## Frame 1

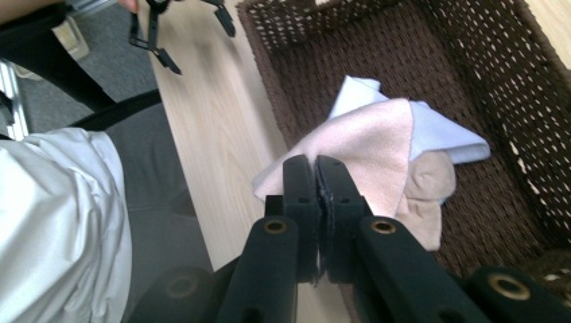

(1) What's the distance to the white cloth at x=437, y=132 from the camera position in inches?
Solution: About 13.9 inches
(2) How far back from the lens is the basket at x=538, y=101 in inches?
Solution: About 12.0 inches
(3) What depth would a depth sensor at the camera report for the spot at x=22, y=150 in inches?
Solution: About 16.9 inches
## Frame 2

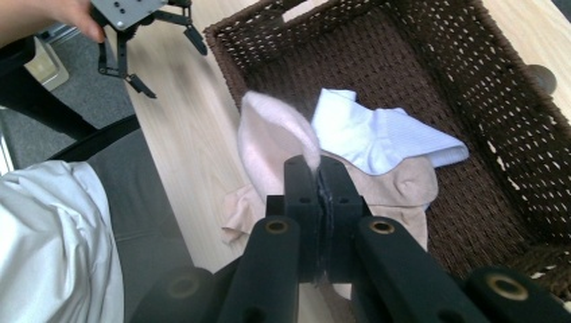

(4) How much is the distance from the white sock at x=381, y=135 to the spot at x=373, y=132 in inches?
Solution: About 0.4 inches
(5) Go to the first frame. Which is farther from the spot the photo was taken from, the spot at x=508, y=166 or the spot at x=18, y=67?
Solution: The spot at x=18, y=67
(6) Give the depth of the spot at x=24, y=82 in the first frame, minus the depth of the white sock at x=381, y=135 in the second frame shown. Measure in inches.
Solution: 35.3 inches
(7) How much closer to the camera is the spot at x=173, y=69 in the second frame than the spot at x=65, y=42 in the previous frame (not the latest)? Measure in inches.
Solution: 29.0 inches
